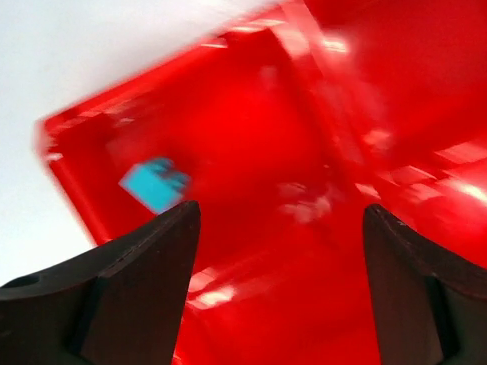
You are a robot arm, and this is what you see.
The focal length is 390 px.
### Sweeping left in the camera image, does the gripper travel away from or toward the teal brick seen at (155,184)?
Toward.

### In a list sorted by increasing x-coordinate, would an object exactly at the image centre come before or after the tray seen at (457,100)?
Before.

